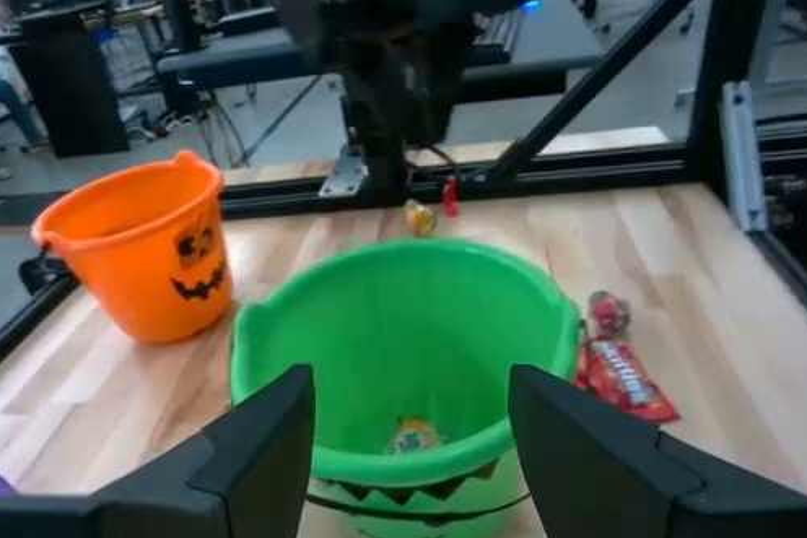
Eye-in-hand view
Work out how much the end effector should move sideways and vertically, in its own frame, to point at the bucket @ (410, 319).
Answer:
right 0.018 m / down 0.077 m
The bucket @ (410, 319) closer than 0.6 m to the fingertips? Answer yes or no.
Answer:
yes
